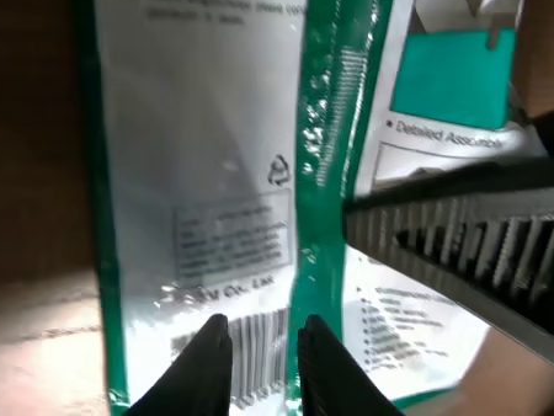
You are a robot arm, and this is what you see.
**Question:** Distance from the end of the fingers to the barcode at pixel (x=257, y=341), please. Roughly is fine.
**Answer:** 1 inch.

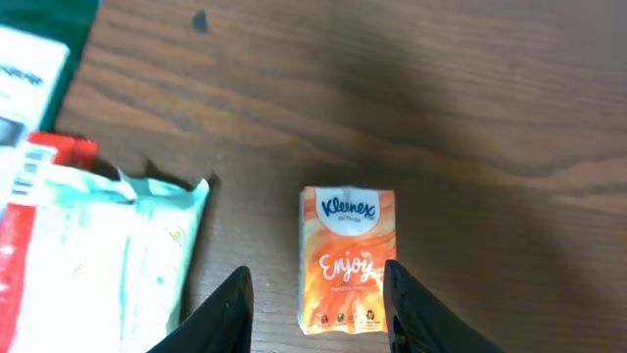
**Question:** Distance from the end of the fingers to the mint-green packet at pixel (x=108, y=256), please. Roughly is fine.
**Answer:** 4 inches.

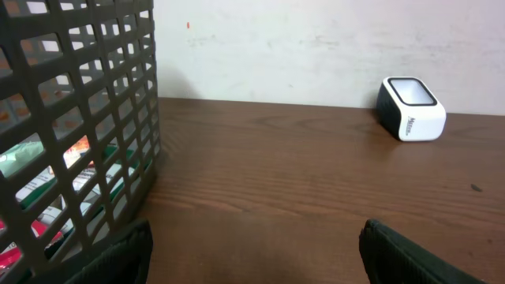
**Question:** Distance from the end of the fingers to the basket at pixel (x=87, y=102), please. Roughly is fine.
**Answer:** 6 inches.

